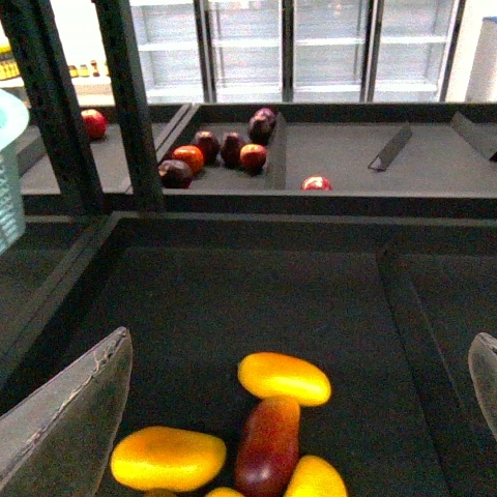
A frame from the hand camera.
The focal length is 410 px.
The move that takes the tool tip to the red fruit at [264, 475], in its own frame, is 1.0 centimeters left, 32.6 centimeters down and 16.6 centimeters forward.
